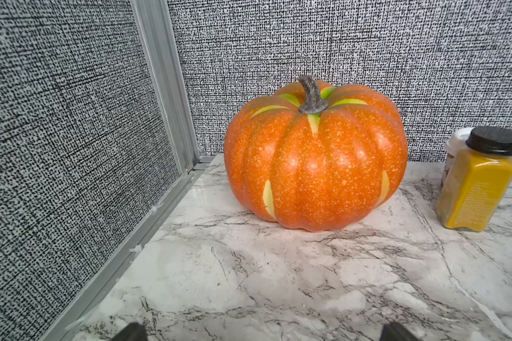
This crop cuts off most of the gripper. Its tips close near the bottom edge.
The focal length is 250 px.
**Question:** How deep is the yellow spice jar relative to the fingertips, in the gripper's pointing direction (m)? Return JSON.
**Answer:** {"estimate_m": 0.166}

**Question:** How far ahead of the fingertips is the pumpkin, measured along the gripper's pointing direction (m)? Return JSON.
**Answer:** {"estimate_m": 0.167}

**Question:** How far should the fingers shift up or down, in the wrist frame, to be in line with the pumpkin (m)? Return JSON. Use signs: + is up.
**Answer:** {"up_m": 0.024}

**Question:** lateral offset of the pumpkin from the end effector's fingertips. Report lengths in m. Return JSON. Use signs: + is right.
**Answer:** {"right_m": 0.054}

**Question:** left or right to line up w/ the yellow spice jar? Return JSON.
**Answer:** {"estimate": "right"}

